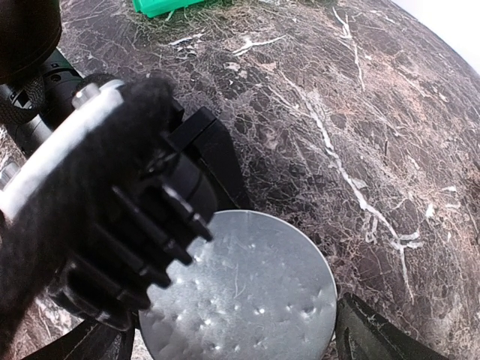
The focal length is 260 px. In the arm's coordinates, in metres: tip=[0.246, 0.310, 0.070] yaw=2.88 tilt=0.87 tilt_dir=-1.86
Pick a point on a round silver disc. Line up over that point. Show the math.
Round silver disc: at (256, 296)
Going straight down, the gripper lands at: (233, 311)
Error right in the image ≈ 0.009 m
Error up in the image ≈ 0.006 m
Image right, in the arm's axes = (cos(yaw), sin(yaw)) = (cos(2.88), sin(2.88)) = (-0.966, 0.259)
Image up, in the arm's axes = (-sin(yaw), cos(yaw)) = (-0.259, -0.966)
Move = error right · image right + error up · image up = 0.009 · (-0.966, 0.259) + 0.006 · (-0.259, -0.966) = (-0.010, -0.003) m
New position = tip + move = (0.246, 0.310) + (-0.010, -0.003) = (0.236, 0.307) m
Length of the move = √((-0.010)² + (-0.003)²) = 0.010 m
Lined up before the move (within 0.02 m)? 0.010 < 0.02, so yes
